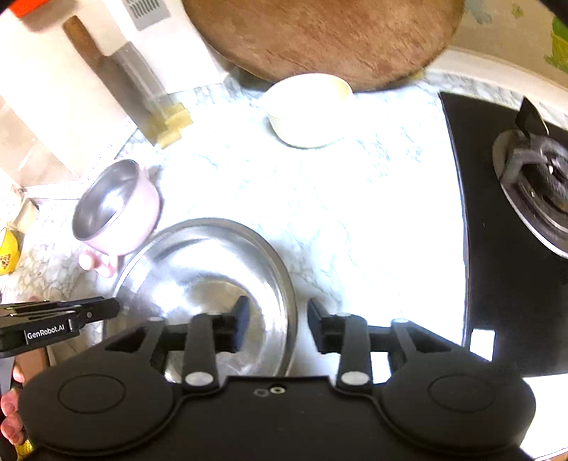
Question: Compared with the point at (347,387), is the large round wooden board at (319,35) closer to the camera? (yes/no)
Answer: no

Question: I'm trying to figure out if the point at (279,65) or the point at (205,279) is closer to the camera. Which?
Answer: the point at (205,279)

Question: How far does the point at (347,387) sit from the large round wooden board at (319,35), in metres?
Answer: approx. 0.393 m

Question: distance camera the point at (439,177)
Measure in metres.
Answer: approx. 0.258 m

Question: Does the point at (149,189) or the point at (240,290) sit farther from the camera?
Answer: the point at (149,189)

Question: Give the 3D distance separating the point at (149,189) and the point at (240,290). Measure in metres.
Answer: approx. 0.195 m

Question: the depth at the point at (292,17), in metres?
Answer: approx. 0.260 m

